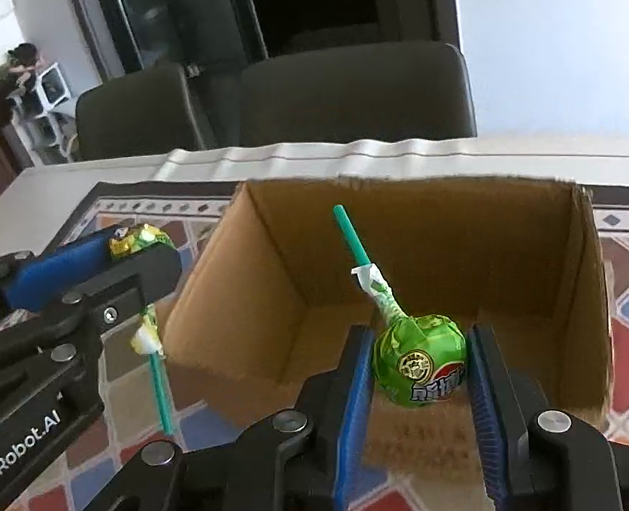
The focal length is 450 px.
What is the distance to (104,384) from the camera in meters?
0.433

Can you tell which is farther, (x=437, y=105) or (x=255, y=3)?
(x=255, y=3)

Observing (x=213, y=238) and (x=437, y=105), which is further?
(x=437, y=105)

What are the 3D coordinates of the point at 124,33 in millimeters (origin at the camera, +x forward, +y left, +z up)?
(1660, 889, 918)

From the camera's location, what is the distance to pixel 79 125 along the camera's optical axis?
36.95 inches

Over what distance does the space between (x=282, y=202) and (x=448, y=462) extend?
204 millimetres

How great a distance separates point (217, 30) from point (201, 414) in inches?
61.08

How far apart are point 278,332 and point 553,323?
0.732ft

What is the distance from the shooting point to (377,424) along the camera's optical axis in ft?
0.647

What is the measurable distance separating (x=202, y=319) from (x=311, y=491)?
0.218 m

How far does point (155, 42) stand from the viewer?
168.6cm

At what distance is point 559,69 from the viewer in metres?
1.068

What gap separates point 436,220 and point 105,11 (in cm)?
195.2

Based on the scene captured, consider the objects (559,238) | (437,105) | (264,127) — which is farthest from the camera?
(264,127)

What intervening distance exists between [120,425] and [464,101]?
56.9cm

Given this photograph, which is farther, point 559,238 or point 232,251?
point 232,251

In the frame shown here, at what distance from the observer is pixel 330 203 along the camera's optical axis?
11.90 inches

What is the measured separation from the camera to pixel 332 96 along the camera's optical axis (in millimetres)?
624

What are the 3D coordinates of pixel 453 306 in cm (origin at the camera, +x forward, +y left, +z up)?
(34.8, -11.1, -4.2)

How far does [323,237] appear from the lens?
1.088 feet

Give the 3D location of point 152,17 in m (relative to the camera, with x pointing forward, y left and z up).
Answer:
(1.595, 0.734, 0.948)

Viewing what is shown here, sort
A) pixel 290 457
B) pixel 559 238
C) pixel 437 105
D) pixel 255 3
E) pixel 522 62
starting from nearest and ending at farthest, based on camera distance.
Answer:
pixel 290 457
pixel 559 238
pixel 437 105
pixel 522 62
pixel 255 3

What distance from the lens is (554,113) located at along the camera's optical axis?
1173mm
